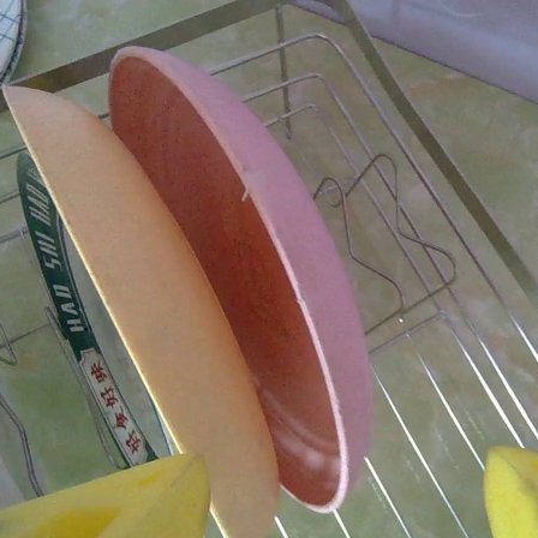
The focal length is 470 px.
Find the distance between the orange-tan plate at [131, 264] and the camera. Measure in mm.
I'd estimate 111 millimeters.

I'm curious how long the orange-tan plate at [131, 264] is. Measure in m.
Somewhere around 0.145 meters.

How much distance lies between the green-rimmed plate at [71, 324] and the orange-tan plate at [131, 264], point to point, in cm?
approx 19.2 centimeters

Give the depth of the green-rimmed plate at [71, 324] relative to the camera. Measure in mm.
Looks like 269 millimeters.

